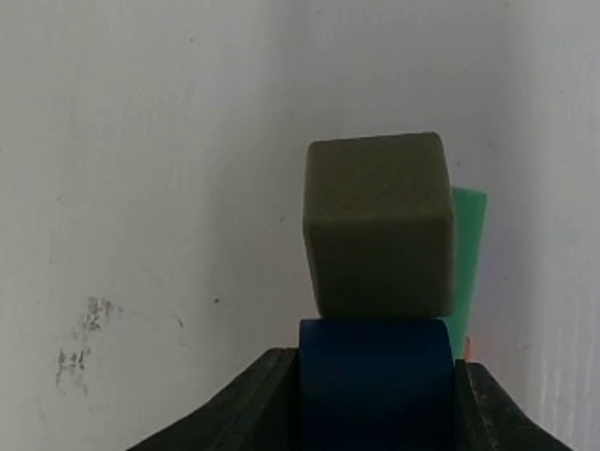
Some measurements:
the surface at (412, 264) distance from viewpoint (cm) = 14.3
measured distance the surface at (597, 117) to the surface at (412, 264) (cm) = 8.9
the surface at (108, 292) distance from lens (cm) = 21.2
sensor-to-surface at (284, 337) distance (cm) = 20.4
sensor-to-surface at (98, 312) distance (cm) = 21.2
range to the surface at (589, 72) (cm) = 20.0
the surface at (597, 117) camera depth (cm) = 19.8
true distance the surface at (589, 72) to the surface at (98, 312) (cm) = 15.1
